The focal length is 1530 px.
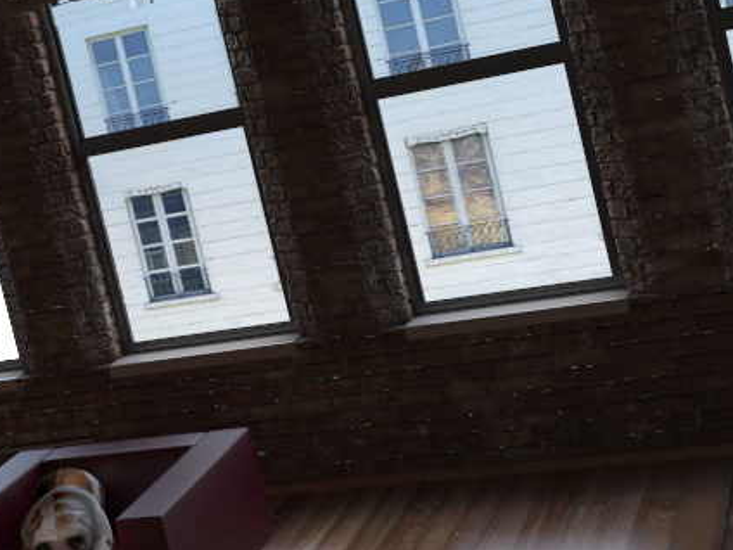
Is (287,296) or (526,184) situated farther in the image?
(287,296)

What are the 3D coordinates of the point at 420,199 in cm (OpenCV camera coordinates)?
(23, -33, 674)

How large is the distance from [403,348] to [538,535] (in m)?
1.07

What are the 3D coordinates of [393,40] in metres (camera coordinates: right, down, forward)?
(0.12, -1.01, 6.60)

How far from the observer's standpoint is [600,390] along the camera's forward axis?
21.5ft

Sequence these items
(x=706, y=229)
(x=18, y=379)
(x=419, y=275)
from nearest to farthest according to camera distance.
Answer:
(x=706, y=229) → (x=419, y=275) → (x=18, y=379)

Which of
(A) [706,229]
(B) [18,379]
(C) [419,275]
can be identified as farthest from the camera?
(B) [18,379]

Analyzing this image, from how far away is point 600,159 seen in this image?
20.9 ft

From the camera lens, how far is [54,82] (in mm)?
7064

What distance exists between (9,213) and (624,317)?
9.37 ft

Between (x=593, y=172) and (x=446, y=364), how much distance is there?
1035 millimetres

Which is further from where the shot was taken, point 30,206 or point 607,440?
point 30,206

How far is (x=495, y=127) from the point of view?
6.55 m

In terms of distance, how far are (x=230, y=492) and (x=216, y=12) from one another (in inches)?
85.9

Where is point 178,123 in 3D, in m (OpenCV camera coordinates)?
(-0.86, -0.69, 6.96)

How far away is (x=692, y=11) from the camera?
609 cm

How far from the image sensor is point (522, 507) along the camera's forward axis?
6.38 m

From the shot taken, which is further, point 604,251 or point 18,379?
point 18,379

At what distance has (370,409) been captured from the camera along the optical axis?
6.89 metres

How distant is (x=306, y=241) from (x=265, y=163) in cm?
39

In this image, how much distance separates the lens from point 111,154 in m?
7.11

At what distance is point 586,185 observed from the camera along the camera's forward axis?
6.51m

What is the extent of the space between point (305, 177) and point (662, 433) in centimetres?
180
